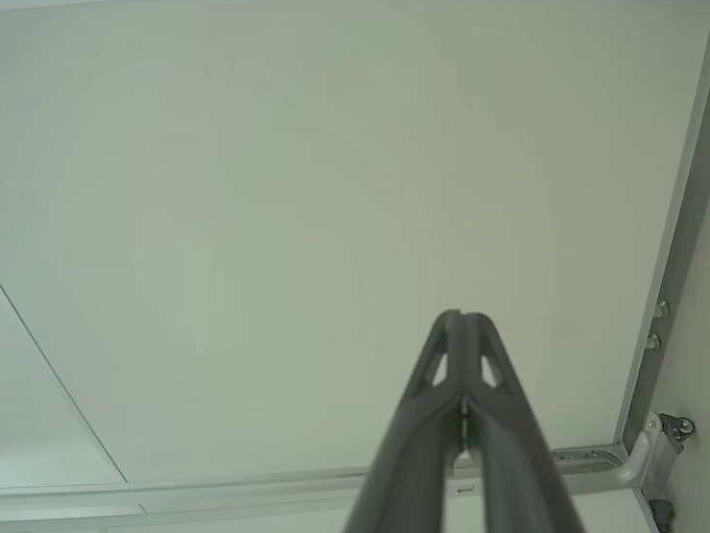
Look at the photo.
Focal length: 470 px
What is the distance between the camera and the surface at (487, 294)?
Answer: around 84.4 cm
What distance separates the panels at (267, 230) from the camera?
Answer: around 82.3 cm
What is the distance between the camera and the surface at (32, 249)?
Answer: around 88.5 cm
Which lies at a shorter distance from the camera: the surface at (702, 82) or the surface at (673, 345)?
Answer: the surface at (702, 82)
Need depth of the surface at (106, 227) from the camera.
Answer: around 84.8 cm
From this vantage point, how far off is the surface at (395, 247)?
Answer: around 81.4 cm
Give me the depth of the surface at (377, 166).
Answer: around 74.8 cm
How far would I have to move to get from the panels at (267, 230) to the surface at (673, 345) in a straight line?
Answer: around 81.0 cm
